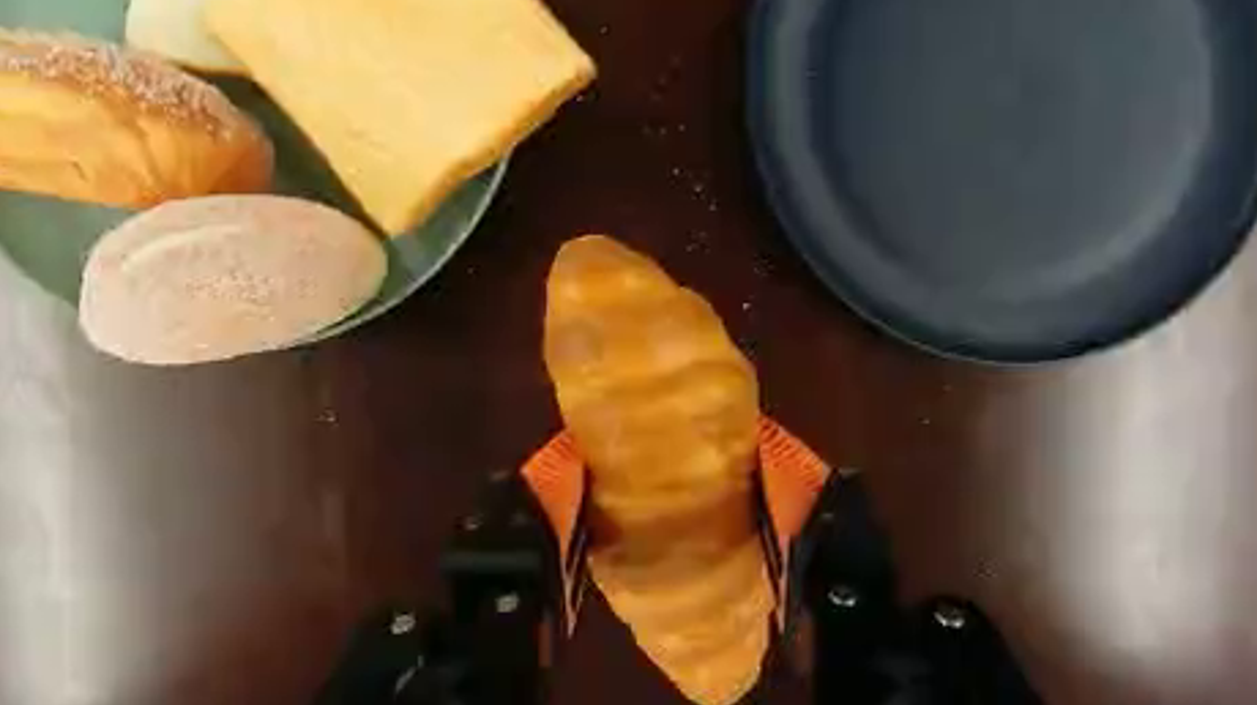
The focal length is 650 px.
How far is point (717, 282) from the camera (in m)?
0.311
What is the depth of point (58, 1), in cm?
27.9
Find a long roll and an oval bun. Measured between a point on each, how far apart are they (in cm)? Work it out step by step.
Long roll: pixel (77, 118), depth ~ 23.4 cm
Oval bun: pixel (230, 280), depth ~ 23.9 cm
Offset across the image ~ 8.0 cm
Depth offset = 23.9 - 23.4 = 0.5 cm
Total distance = sqrt(offset across the image**2 + depth offset**2) = sqrt(8.0**2 + 0.5**2) = 8.0 cm
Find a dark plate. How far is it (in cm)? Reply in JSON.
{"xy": [1017, 75], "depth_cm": 30.6}
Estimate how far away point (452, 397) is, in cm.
31.0
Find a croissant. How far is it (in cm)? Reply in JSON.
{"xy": [654, 457], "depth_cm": 15.9}
